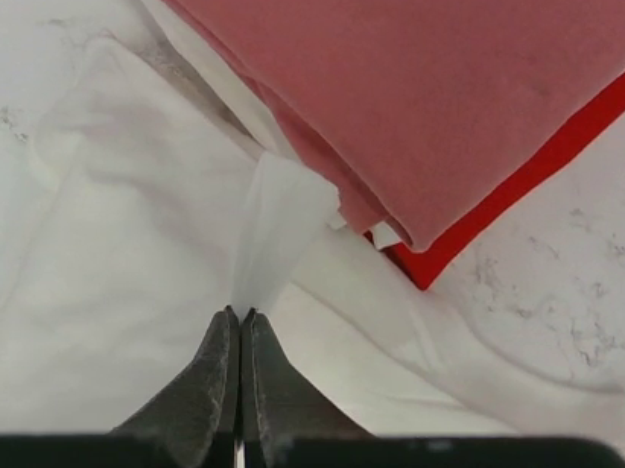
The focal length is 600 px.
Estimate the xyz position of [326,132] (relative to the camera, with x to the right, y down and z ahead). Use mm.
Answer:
(4, -33, 195)

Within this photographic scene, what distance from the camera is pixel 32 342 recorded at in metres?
0.257

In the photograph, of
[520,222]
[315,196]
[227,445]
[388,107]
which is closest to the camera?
[227,445]

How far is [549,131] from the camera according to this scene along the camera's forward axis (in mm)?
203

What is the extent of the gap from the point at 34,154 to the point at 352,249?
6.14 inches

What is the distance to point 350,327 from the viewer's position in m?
0.266

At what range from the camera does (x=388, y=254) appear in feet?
0.854

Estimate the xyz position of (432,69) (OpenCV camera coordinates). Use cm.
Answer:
(3.9, -5.4, 19.9)

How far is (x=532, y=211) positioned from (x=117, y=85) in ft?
0.659

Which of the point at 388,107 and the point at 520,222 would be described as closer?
the point at 388,107

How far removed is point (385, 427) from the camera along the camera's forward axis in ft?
0.850

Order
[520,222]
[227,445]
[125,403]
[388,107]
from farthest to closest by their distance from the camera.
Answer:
[520,222], [125,403], [388,107], [227,445]

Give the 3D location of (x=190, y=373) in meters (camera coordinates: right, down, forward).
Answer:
(-0.021, 0.025, 0.103)

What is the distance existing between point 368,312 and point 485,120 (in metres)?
0.104

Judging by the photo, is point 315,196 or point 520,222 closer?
point 315,196

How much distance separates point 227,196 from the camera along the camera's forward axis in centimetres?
26.7

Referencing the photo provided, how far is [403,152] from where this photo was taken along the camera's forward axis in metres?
0.194

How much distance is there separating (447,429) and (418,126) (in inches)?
5.37

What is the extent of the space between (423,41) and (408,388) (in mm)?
144

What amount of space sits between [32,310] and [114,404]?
2.26 inches

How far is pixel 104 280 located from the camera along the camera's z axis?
0.855ft

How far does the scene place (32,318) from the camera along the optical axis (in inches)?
10.17
